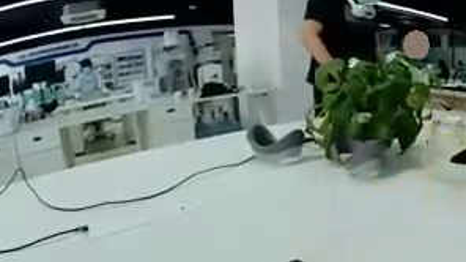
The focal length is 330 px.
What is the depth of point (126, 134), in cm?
425.3
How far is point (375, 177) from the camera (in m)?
0.747
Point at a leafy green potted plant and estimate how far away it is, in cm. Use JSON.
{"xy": [370, 104], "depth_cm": 80.2}
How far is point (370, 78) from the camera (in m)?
0.812
